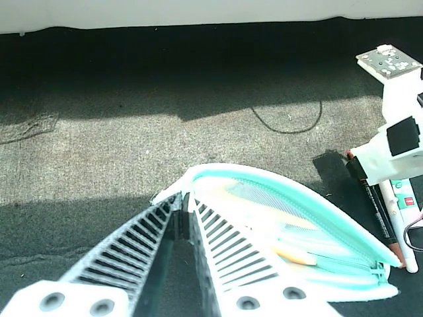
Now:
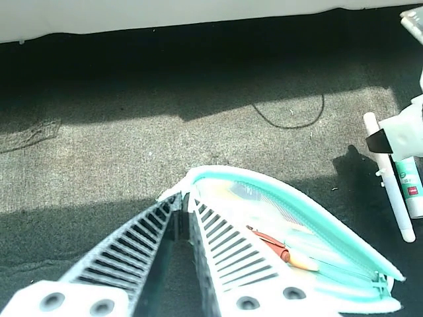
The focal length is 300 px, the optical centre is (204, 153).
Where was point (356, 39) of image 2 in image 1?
[355, 48]
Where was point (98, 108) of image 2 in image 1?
[96, 104]
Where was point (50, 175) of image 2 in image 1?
[45, 169]
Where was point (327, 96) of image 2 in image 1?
[325, 102]
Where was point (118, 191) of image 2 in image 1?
[113, 188]
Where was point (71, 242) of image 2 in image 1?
[63, 237]
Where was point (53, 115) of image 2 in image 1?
[50, 109]
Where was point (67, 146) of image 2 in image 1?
[63, 141]
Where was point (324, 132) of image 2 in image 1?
[320, 138]
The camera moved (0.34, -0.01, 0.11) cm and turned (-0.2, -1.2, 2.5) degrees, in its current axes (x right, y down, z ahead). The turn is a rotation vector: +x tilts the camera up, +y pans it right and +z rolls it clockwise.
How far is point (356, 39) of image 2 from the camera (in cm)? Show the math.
Same point in image 1: (355, 48)
Lens distortion: small
With the camera's turn undone = (355, 48) rotated by (0.2, 1.2, -2.5) degrees = (358, 39)
Disparity in x = 358 − 356 = 2 px, too small to triangulate
Depth ≈ 33.1 cm
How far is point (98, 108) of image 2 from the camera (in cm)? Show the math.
Same point in image 1: (96, 104)
Lens distortion: small
With the camera's turn undone = (96, 104) rotated by (0.2, 1.2, -2.5) degrees = (101, 108)
Disparity in x = 101 − 98 = 3 px, too small to triangulate
Depth ≈ 30.0 cm
